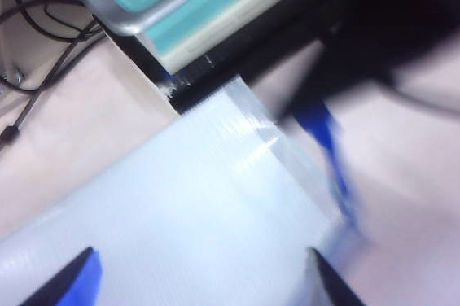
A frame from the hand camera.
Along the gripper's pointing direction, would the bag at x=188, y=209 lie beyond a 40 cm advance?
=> Nope
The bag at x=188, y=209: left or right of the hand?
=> left
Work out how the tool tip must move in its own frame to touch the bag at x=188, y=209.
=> Left: 3.4 cm / down: 15.3 cm / forward: 17.8 cm
